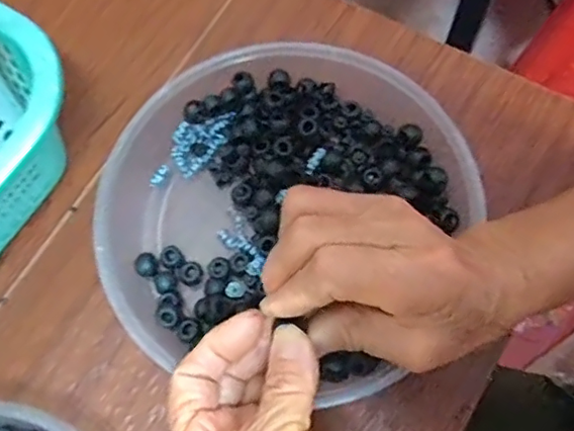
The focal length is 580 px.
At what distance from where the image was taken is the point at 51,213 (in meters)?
0.40

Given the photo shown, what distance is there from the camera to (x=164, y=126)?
0.39 metres

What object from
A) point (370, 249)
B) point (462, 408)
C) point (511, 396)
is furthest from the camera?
point (511, 396)

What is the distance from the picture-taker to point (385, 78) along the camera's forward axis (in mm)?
374

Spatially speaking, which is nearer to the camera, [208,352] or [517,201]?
[208,352]

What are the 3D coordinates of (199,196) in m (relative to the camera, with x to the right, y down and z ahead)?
(-0.060, -0.013, 0.395)

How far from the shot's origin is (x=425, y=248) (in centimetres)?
23.0

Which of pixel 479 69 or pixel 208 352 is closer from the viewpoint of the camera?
pixel 208 352

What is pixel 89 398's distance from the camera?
354 mm

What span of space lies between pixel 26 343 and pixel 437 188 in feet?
0.92

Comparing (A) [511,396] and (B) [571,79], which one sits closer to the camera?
(A) [511,396]

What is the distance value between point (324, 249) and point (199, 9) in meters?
0.30

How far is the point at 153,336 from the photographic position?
0.33 m

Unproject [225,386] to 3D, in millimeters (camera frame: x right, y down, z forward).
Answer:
(-28, 78, 261)

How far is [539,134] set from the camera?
0.41 meters

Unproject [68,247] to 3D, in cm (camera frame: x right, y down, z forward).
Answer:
(-15.1, 2.2, 39.2)

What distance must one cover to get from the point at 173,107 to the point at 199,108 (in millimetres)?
18

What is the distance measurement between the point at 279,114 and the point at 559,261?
0.635ft

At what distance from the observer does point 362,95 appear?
1.279 ft

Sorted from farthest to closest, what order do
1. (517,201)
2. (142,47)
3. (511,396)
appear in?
(511,396) → (142,47) → (517,201)

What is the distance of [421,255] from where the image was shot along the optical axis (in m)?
0.23

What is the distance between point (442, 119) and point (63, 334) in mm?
280
